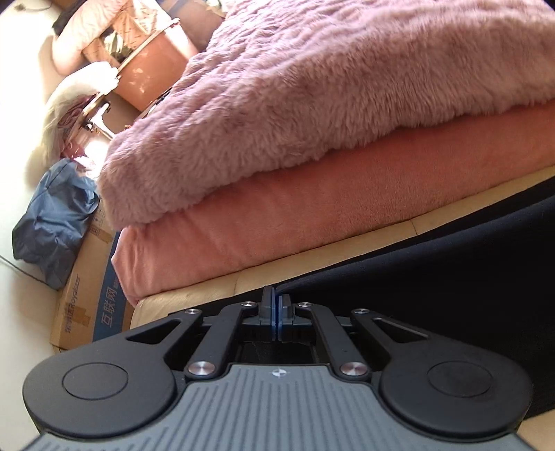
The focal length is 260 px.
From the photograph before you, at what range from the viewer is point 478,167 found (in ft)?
0.592

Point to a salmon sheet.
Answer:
(312,208)

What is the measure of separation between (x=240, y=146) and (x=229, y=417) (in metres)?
0.224

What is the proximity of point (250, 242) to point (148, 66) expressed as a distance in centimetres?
182.1

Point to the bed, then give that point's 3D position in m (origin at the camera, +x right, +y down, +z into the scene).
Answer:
(312, 256), at (0.033, 0.023, 0.241)

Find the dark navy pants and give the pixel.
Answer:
(433,277)

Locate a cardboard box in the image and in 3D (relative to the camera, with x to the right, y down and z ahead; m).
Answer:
(86, 298), at (-0.816, 0.285, 0.863)

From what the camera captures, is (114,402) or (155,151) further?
(155,151)

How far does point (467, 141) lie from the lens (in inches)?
7.28

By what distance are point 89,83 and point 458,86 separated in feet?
4.866

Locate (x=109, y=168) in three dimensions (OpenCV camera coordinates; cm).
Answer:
(-21.6, -8.2, 27.7)

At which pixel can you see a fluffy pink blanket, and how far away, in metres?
(329, 96), 0.199 metres

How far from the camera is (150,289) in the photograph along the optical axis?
13.33 inches

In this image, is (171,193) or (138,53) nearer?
(171,193)

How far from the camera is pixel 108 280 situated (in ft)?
3.242

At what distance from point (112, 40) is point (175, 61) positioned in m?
0.513

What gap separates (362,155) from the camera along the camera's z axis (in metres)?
0.226

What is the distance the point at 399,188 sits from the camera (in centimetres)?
21.1

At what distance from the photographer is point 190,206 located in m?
0.293

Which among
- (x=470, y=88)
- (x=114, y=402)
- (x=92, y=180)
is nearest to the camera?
(x=114, y=402)

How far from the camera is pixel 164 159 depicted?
9.93 inches

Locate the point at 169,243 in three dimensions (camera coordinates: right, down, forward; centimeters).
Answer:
(-13.9, 1.4, 31.6)
